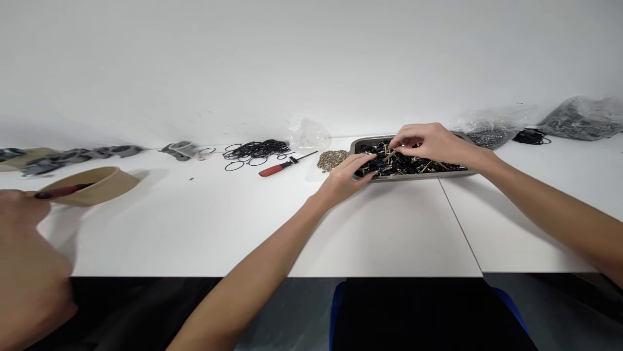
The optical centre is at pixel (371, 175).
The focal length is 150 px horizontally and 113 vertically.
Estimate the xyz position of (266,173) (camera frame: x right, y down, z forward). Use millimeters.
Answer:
(-282, -8, 415)

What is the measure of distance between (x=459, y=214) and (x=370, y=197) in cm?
17.6

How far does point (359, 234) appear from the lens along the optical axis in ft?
0.872

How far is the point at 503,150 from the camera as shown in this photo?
428mm

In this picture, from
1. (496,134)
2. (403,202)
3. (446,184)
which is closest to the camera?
(403,202)

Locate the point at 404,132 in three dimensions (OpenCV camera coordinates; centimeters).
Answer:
(5.1, -8.9, 24.1)

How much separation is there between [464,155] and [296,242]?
298 millimetres

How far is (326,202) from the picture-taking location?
25.9cm

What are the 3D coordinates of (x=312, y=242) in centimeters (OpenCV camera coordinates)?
(-10.3, 15.3, 27.0)

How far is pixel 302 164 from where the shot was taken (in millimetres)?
444

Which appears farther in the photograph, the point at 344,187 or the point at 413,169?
the point at 413,169

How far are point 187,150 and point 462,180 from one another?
910 mm

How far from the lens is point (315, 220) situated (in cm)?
25.7

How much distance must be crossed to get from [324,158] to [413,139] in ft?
0.916

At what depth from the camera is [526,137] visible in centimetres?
44.0

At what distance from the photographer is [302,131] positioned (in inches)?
19.02

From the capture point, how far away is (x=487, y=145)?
0.418 m

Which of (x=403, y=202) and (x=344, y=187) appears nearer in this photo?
(x=344, y=187)

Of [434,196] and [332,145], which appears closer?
[434,196]

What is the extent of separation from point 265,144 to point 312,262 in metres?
0.524

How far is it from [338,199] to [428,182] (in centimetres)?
20.7

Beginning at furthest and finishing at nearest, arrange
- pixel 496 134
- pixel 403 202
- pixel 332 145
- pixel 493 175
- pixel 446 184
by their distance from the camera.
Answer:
1. pixel 332 145
2. pixel 496 134
3. pixel 446 184
4. pixel 403 202
5. pixel 493 175

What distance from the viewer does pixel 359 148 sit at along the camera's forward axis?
0.452 meters
